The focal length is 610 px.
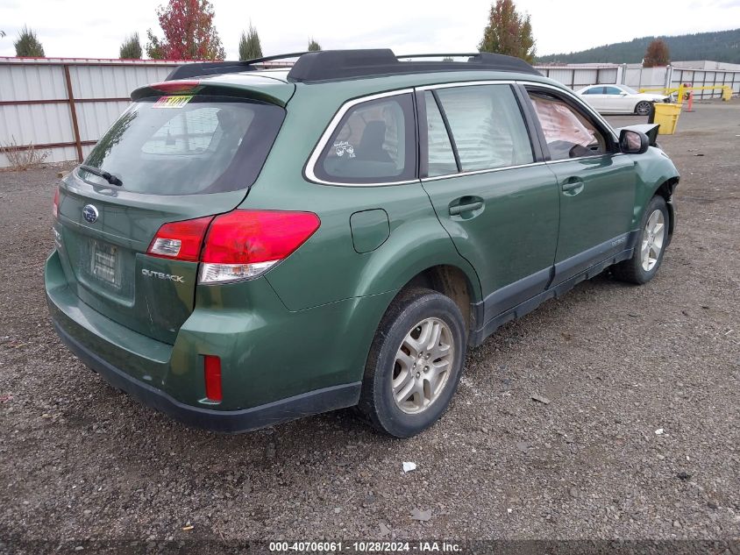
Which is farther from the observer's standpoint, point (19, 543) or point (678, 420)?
point (678, 420)

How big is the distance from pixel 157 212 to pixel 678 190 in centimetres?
885

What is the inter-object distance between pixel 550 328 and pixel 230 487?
8.38 ft

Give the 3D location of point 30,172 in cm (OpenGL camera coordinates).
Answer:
(-731, 226, -1306)

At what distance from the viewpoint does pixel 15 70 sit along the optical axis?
13744 mm

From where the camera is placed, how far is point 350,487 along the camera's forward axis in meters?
2.67

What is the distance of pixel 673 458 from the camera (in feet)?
9.17

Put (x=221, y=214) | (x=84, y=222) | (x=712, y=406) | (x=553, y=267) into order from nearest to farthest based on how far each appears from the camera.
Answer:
(x=221, y=214)
(x=84, y=222)
(x=712, y=406)
(x=553, y=267)

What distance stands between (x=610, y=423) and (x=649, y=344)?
1124 millimetres

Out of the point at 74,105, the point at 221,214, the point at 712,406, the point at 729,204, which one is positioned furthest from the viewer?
the point at 74,105

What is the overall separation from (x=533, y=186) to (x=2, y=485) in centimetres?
303

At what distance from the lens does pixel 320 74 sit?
8.75 feet

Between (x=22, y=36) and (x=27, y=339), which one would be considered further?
(x=22, y=36)

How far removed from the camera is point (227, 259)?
7.23ft

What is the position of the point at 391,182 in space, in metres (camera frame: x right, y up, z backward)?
(0.10, 0.42, -2.72)

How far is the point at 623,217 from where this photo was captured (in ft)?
14.6

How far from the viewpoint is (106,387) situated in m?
3.49

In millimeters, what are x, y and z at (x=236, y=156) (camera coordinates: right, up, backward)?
(-529, 479, -2402)

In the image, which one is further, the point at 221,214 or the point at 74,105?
the point at 74,105

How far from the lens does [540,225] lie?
355 cm

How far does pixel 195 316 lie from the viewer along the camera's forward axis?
2.27 meters

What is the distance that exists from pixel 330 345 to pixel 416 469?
0.77 meters

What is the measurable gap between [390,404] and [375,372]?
0.22 m
